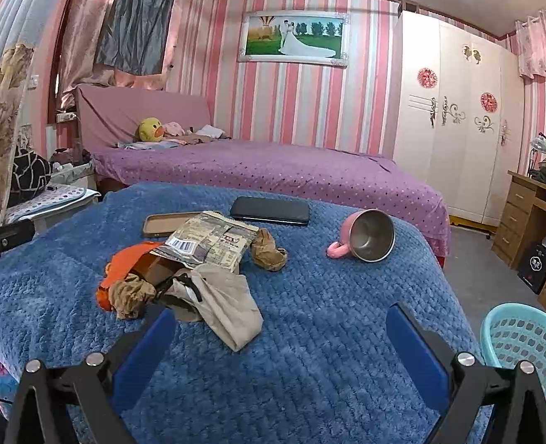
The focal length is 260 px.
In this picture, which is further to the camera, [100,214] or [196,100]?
[196,100]

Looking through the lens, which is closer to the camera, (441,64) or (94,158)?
(94,158)

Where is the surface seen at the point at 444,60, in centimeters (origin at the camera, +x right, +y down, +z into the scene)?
(165.8, -160.3, 171.1)

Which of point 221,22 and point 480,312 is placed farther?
point 221,22

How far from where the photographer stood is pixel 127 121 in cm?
172.9

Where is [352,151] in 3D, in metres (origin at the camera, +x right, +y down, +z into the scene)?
(0.928, -0.827, 2.824)

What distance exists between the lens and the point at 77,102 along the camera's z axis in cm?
124.0

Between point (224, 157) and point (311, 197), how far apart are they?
0.590 metres

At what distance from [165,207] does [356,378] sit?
0.472 metres

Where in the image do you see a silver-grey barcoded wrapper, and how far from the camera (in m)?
(211, 243), 0.298 m

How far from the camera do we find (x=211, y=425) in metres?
0.138

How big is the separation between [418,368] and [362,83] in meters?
3.120

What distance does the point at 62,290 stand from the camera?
23.3cm

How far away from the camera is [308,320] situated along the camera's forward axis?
249mm

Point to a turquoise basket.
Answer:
(536,355)

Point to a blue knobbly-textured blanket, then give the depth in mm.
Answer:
[300,373], 189 mm

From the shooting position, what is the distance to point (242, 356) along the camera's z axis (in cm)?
20.1

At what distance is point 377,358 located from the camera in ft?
0.656

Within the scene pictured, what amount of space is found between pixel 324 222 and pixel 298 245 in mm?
111

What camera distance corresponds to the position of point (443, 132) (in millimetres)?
1960

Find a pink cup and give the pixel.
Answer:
(365, 235)
